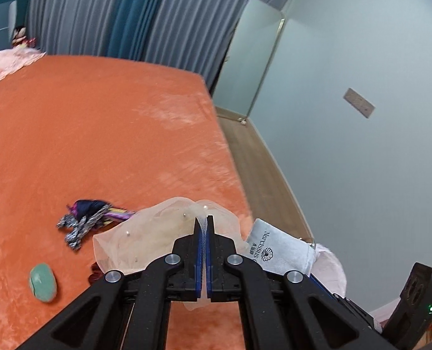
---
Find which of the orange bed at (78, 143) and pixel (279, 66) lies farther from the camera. pixel (279, 66)
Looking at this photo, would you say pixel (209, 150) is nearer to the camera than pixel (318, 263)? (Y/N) N
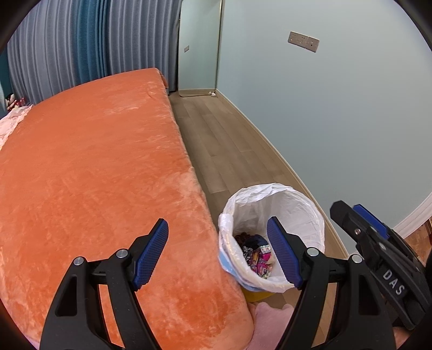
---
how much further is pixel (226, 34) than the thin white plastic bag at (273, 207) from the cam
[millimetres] 957mm
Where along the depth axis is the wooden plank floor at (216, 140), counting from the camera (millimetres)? 1355mm
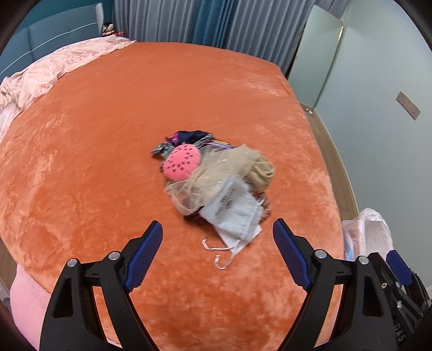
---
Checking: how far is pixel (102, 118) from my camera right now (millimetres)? 391mm
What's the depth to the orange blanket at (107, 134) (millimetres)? 356mm
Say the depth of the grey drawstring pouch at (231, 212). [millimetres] 252mm
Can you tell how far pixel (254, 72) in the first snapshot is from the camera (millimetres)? 1947mm
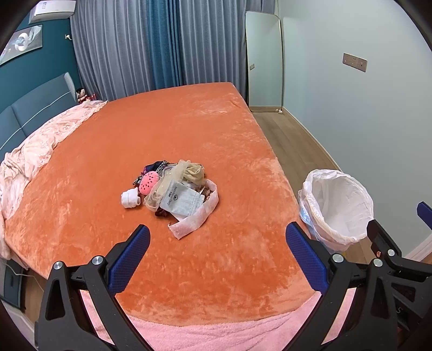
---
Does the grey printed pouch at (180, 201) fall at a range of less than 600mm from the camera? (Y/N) Y
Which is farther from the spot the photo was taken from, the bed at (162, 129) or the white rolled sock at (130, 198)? the bed
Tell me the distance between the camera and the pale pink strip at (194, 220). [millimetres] 373mm
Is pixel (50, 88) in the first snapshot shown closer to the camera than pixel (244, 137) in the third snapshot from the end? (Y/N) Y
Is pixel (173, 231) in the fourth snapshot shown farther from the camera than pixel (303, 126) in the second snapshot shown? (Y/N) N
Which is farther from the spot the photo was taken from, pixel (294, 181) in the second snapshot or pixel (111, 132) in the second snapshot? pixel (294, 181) in the second snapshot
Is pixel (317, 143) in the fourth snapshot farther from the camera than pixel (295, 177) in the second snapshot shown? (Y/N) Y
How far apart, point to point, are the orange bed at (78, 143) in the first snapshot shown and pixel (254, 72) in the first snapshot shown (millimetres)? 2020mm
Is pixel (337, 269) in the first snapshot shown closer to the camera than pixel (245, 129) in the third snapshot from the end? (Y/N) Y
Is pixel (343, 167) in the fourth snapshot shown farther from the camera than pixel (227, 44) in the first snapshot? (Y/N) N
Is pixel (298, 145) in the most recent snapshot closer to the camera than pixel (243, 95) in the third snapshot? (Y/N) N
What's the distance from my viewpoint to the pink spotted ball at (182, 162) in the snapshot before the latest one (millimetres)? 280mm
